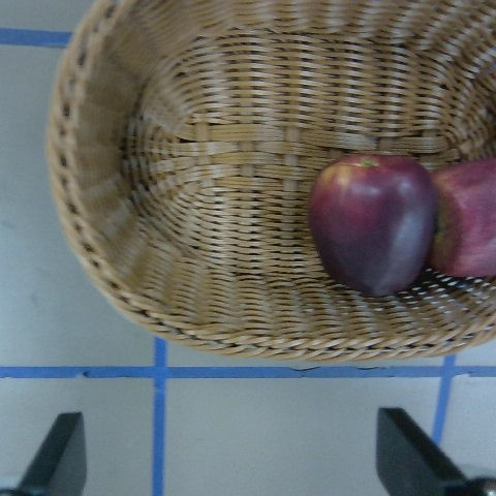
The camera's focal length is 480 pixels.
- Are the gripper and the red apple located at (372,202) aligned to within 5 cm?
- no
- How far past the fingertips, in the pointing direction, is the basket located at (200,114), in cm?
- 17.6 cm
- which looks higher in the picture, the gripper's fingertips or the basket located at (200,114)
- the basket located at (200,114)
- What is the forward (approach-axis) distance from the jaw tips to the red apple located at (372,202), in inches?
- 5.2 in
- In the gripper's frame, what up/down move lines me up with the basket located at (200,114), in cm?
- up: 13.3 cm
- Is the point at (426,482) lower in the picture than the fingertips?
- yes
